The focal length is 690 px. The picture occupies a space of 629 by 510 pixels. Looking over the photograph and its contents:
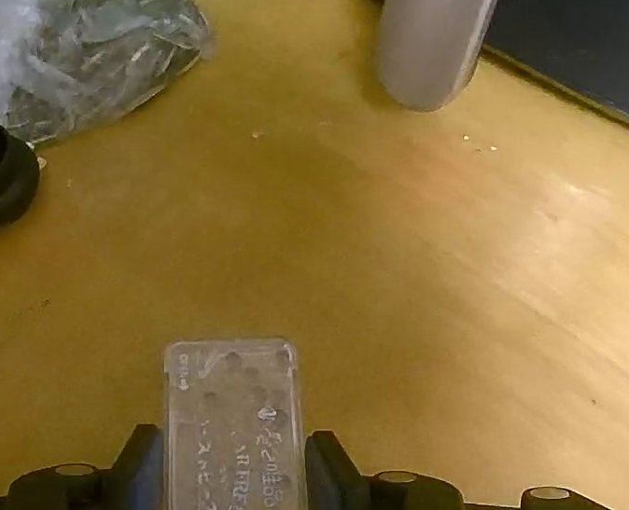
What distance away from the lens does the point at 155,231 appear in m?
0.223

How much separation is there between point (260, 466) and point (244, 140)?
0.143m

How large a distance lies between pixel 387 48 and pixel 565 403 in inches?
4.86

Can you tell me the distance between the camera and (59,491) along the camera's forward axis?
3.36 inches

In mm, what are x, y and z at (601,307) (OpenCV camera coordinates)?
(98, 17, 225)

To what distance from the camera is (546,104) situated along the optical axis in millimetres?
281

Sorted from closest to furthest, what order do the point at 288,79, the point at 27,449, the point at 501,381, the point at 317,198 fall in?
the point at 27,449, the point at 501,381, the point at 317,198, the point at 288,79

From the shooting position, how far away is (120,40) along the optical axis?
0.843 feet

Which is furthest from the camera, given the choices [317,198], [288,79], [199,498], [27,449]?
[288,79]

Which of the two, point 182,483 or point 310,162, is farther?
point 310,162

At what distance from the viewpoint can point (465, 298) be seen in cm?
22.0

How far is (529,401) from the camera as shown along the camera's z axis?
20.2 cm

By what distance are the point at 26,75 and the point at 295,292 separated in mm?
126

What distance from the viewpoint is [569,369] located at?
0.209 meters

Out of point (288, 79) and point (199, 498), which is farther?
point (288, 79)

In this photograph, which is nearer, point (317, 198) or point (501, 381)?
point (501, 381)

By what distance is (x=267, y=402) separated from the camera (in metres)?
0.143

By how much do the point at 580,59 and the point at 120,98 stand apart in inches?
7.08

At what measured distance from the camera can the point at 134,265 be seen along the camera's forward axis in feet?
0.705

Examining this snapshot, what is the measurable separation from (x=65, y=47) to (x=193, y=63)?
52mm

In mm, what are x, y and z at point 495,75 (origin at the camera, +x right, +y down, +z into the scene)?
(79, -77, 288)

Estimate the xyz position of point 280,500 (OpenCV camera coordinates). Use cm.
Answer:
(-0.6, 4.8, 13.1)
